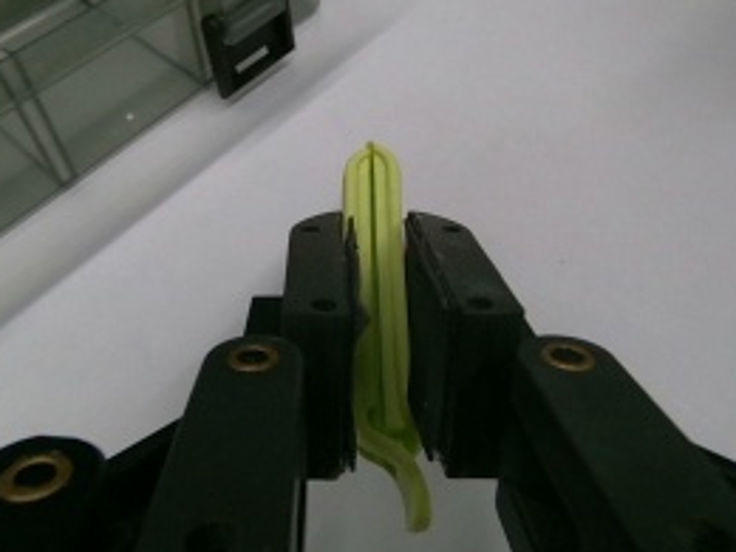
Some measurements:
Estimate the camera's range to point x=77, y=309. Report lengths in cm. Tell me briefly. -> Approximately 13.6 cm.
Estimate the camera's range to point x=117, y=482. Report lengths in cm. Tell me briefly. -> Approximately 6.4 cm.
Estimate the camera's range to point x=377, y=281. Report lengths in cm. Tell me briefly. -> Approximately 9.8 cm.
